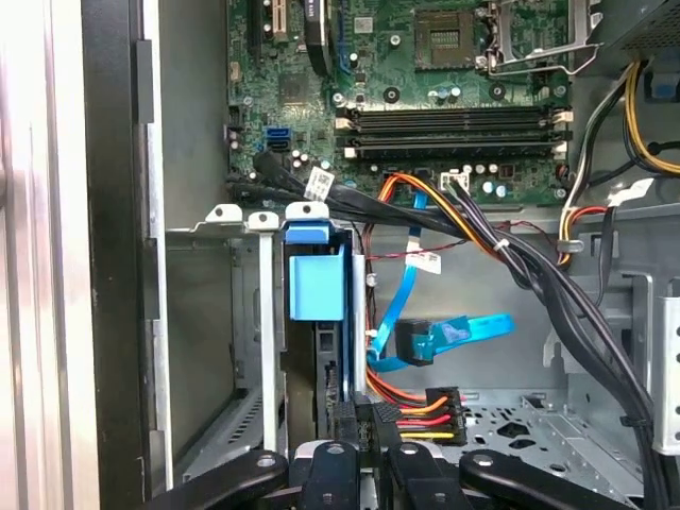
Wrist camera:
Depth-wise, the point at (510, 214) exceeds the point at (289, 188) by 54 mm.
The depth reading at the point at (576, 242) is 267 mm.
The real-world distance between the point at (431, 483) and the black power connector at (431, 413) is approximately 89 mm.
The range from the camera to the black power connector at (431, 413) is 179 mm.
